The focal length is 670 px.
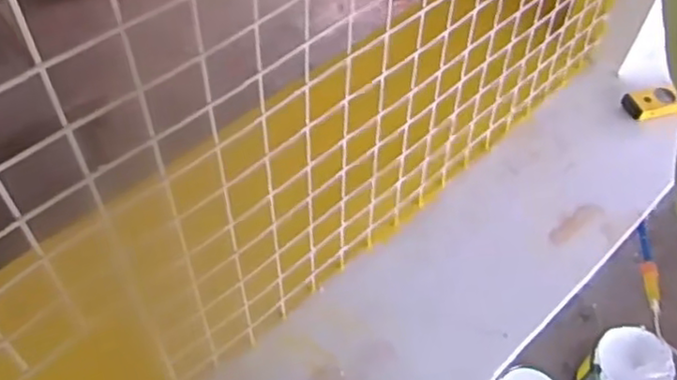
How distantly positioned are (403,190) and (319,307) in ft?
0.682

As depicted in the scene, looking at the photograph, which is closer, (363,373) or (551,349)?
(363,373)

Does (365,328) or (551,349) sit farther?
(551,349)

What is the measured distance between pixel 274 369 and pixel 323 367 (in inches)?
2.45

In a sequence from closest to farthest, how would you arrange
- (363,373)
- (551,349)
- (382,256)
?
(363,373)
(382,256)
(551,349)

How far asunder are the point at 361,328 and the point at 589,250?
1.204ft

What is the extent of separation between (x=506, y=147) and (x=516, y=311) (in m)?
0.305

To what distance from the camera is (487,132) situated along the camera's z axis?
3.529 ft

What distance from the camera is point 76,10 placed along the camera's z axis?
214.1 centimetres

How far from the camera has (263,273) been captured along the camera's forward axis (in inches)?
30.91

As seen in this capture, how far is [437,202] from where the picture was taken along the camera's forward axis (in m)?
1.041

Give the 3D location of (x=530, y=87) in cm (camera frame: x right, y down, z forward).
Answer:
(31.7, -16.9, 110.8)

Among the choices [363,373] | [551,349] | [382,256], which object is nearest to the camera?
[363,373]

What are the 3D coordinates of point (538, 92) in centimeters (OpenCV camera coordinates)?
(34.0, -16.6, 113.8)

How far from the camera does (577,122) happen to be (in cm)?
116.3

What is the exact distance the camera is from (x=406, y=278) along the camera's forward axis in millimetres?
951

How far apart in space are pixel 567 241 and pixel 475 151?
199 mm

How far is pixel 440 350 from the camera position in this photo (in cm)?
89.1

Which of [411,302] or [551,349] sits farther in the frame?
[551,349]

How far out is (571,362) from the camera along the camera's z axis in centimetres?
170.1

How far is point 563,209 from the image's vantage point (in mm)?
1052

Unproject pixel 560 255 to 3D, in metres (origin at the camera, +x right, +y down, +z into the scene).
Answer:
(0.329, 0.097, 0.992)

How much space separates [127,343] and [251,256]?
22.8 centimetres
